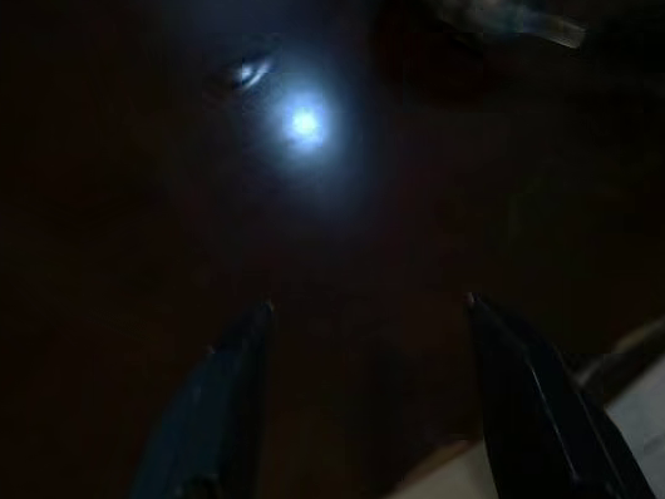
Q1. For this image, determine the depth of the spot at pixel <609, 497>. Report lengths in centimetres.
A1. Maybe 6.3 centimetres.

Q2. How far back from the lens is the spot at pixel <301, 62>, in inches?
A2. About 12.0 inches from the camera.

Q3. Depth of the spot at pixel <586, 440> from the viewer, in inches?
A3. Roughly 2.7 inches from the viewpoint.

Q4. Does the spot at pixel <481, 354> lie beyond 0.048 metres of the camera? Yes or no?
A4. yes

